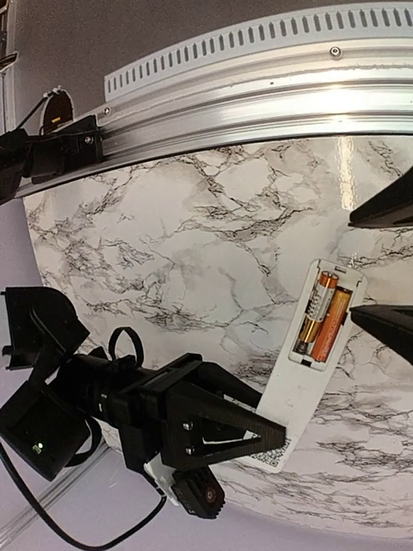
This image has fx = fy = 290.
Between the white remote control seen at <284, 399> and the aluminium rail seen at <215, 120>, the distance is 25.6 centimeters.
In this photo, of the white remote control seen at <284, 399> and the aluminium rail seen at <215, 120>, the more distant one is the aluminium rail.
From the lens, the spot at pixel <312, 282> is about 15.5 centimeters away.
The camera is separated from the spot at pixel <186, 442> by 17.0 centimeters.
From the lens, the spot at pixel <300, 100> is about 22.2 centimeters away.
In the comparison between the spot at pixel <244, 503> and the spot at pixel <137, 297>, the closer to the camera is the spot at pixel <137, 297>.
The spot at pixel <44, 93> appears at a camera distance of 36.7 centimeters.
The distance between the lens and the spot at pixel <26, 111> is 40.4 centimeters.
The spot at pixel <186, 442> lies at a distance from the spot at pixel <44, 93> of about 52.5 centimeters.
